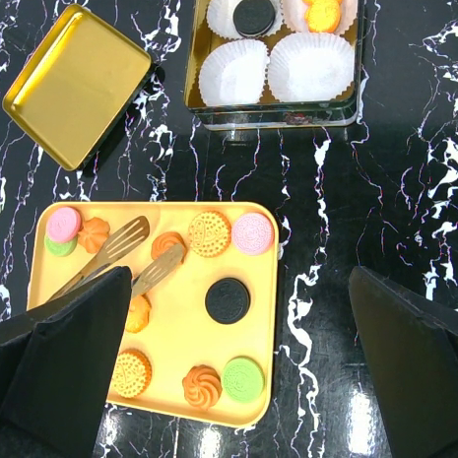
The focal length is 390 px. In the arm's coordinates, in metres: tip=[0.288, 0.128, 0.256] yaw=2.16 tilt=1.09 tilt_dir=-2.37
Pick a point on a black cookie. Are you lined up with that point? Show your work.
Black cookie: at (249, 15)
Going straight down, the gripper lands at: (321, 289)
Offset right in the image ≈ -0.061 m
Offset up in the image ≈ 0.296 m
Image right, in the arm's axes = (cos(yaw), sin(yaw)) = (cos(2.16), sin(2.16)) = (-0.556, 0.831)
Image up, in the arm's axes = (-sin(yaw), cos(yaw)) = (-0.831, -0.556)
Move = offset right · image right + offset up · image up = -0.061 · (-0.556, 0.831) + 0.296 · (-0.831, -0.556) = (-0.212, -0.215) m
New position = tip + move = (0.288, 0.128) + (-0.212, -0.215) = (0.076, -0.087) m
Distance to move = √((-0.212)² + (-0.215)²) = 0.302 m
Lined up (within 0.02 m)? 0.302 ≥ 0.02, so no
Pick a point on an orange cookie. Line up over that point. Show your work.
Orange cookie: at (323, 9)
Going straight down, the gripper lands at: (321, 289)
Offset right in the image ≈ 0.019 m
Offset up in the image ≈ 0.278 m
Image right, in the arm's axes = (cos(yaw), sin(yaw)) = (cos(2.16), sin(2.16)) = (-0.556, 0.831)
Image up, in the arm's axes = (-sin(yaw), cos(yaw)) = (-0.831, -0.556)
Move = offset right · image right + offset up · image up = 0.019 · (-0.556, 0.831) + 0.278 · (-0.831, -0.556) = (-0.242, -0.139) m
New position = tip + move = (0.288, 0.128) + (-0.242, -0.139) = (0.046, -0.011) m
Distance to move = √((-0.242)² + (-0.139)²) = 0.279 m
Lined up to begin with (within 0.02 m)? 0.279 ≥ 0.02, so no
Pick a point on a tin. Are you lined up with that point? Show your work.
Tin: at (274, 116)
Going straight down, the gripper lands at: (321, 289)
Offset right in the image ≈ -0.035 m
Offset up in the image ≈ 0.169 m
Image right, in the arm's axes = (cos(yaw), sin(yaw)) = (cos(2.16), sin(2.16)) = (-0.556, 0.831)
Image up, in the arm's axes = (-sin(yaw), cos(yaw)) = (-0.831, -0.556)
Move = offset right · image right + offset up · image up = -0.035 · (-0.556, 0.831) + 0.169 · (-0.831, -0.556) = (-0.121, -0.123) m
New position = tip + move = (0.288, 0.128) + (-0.121, -0.123) = (0.167, 0.005) m
Distance to move = √((-0.121)² + (-0.123)²) = 0.173 m
Lined up (within 0.02 m)? 0.173 ≥ 0.02, so no
